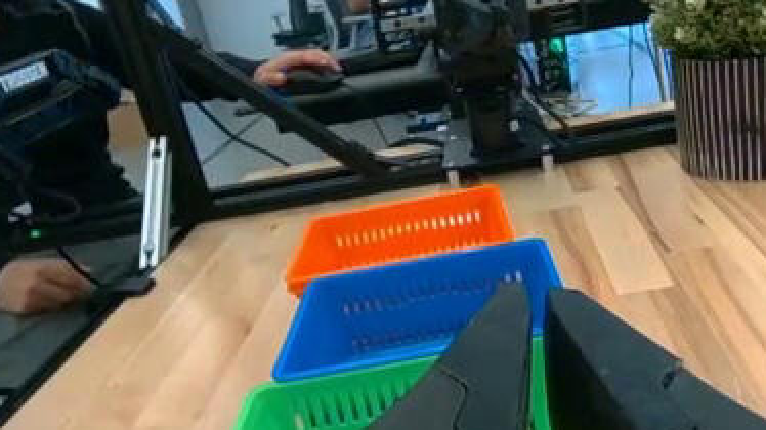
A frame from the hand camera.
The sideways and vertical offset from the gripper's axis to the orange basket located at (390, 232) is 78 millimeters left and 144 millimeters down.
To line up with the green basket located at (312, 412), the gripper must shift left.
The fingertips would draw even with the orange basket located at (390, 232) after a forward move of 356 millimeters.
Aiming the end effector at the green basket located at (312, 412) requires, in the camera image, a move down.
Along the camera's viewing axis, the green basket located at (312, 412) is 315 millimeters out.
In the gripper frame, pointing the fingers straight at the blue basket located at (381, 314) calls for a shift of 72 millimeters left and 160 millimeters down.
